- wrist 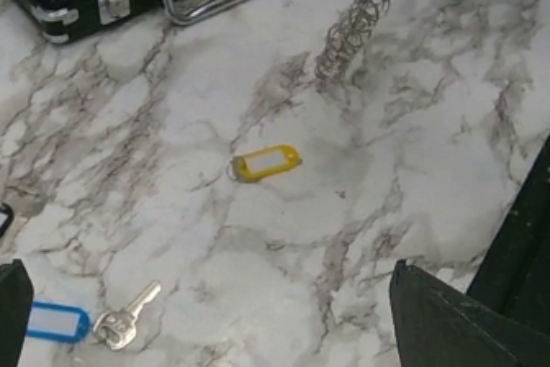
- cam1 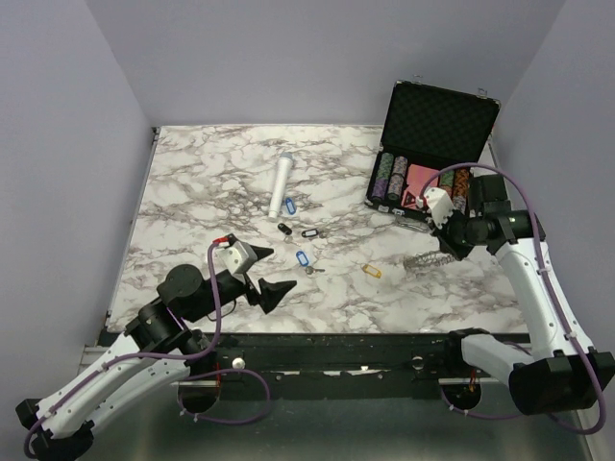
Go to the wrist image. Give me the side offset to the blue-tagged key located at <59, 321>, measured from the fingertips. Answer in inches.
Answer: 4.0 inches to the left
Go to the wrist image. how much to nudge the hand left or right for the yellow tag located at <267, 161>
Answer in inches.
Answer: 1.2 inches to the right
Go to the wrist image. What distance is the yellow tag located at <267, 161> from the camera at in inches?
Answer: 18.9 inches
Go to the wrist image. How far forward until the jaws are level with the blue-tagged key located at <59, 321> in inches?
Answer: 4.4 inches
